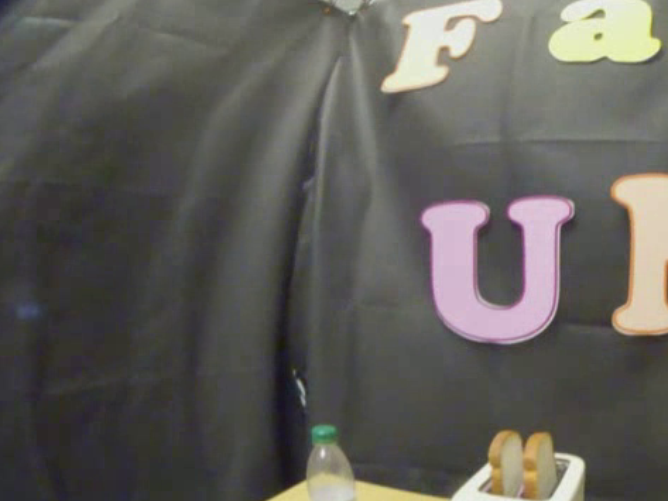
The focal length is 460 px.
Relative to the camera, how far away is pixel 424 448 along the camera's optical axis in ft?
2.66

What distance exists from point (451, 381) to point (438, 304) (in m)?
0.17

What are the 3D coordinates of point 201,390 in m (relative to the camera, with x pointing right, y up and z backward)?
(-0.318, -0.312, -0.961)

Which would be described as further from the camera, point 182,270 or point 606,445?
point 182,270

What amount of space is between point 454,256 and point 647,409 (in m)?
0.48

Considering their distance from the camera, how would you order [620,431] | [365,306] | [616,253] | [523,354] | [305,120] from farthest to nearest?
[305,120] → [365,306] → [523,354] → [616,253] → [620,431]

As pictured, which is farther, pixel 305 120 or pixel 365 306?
pixel 305 120

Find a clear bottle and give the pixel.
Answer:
(332, 494)

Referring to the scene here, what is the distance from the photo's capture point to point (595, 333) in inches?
25.74

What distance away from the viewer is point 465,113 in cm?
94.9

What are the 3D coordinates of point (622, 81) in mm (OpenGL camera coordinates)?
(507, 421, -745)

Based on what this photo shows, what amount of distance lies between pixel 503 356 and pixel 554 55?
0.75m

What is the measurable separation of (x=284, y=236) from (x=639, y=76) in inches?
33.82

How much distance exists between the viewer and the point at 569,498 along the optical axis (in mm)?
360

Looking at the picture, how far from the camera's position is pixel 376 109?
1.13 m

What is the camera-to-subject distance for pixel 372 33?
1.26 meters

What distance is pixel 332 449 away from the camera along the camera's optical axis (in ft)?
1.75

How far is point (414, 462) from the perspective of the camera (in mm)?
818
